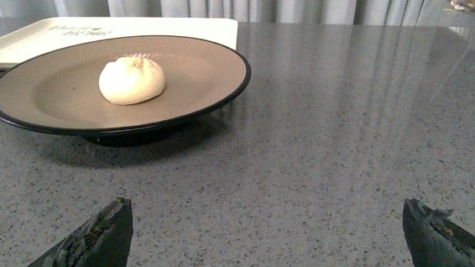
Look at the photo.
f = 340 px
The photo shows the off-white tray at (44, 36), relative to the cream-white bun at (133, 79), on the left.
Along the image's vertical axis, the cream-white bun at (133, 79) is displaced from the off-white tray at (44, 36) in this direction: down.
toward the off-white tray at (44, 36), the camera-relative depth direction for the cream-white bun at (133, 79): farther
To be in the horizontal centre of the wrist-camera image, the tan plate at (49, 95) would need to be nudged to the right.
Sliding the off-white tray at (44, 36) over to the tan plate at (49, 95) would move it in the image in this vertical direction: down.
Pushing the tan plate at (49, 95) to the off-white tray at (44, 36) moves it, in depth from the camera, farther
